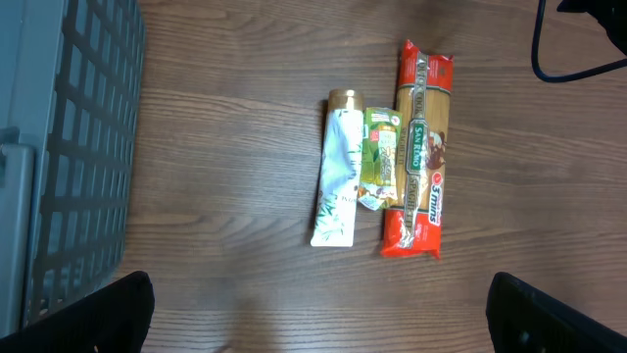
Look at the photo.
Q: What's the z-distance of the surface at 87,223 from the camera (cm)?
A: Close to 24.7 cm.
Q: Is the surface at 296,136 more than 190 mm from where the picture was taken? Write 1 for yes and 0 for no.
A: 1
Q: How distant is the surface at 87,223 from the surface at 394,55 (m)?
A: It's about 0.453 m.
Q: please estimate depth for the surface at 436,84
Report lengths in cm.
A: 46.4 cm from the camera.
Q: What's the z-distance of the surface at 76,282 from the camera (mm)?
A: Somewhere near 238 mm.
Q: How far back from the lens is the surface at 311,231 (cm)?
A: Looks like 44.7 cm.
